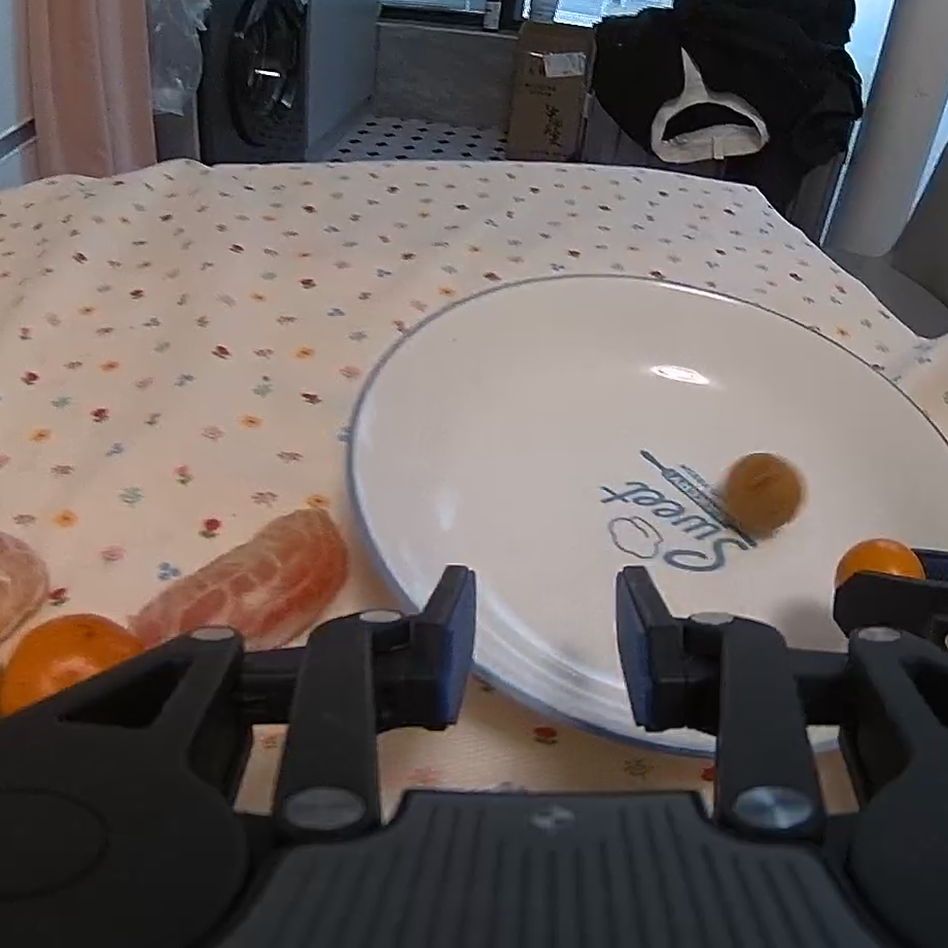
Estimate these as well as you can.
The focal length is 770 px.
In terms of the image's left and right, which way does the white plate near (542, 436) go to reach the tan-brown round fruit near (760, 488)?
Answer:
right
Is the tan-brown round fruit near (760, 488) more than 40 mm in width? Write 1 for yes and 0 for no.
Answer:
0
